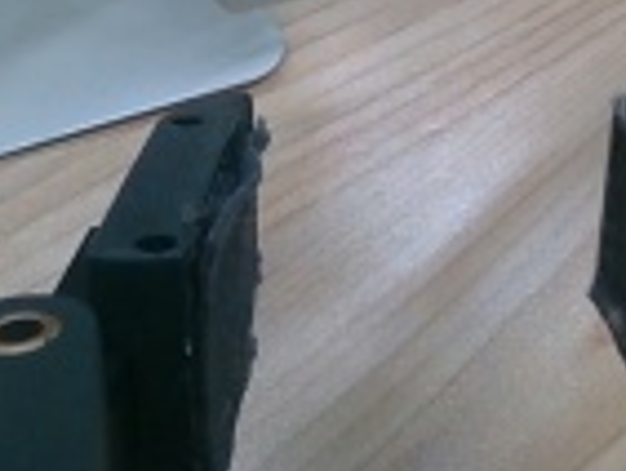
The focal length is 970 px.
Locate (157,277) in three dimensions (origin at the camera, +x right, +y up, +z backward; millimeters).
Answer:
(-11, -3, -72)

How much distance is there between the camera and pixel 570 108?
0.18 metres

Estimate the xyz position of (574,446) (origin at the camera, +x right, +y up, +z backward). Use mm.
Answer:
(37, -29, -138)

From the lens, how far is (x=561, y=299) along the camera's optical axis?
15.2cm

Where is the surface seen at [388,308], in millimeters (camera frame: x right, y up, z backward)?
(12, -11, -151)

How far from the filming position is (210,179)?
0.08 metres

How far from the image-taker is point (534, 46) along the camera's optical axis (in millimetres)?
187

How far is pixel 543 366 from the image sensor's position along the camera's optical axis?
0.14 meters

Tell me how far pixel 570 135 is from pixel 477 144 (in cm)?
1.7

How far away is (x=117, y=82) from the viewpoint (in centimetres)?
17.9

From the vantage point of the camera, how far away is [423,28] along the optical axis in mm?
189

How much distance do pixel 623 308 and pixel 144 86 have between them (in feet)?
0.36

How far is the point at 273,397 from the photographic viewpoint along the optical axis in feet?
0.47

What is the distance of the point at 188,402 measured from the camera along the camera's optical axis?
7.5cm
